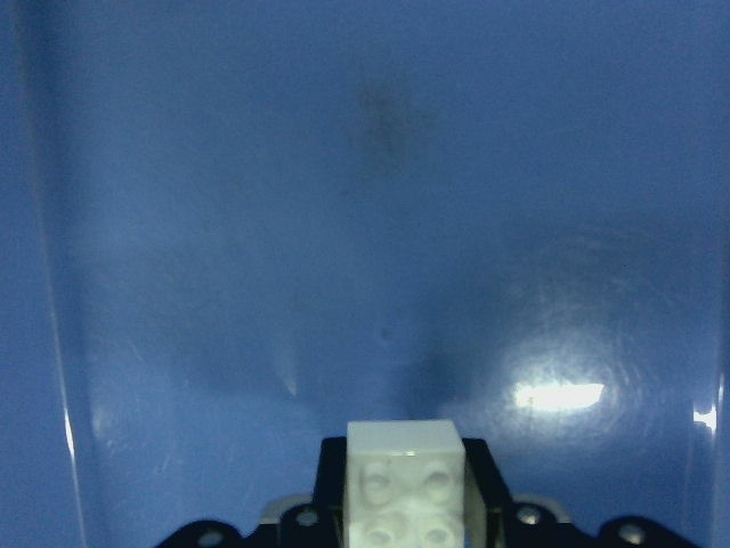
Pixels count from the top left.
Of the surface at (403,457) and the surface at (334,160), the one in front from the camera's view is the surface at (403,457).
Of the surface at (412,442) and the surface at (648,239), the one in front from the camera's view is the surface at (412,442).
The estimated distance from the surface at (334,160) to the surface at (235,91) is 3.7cm.
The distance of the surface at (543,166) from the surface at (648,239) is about 4.1cm.
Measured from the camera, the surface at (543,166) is 16.4cm away.
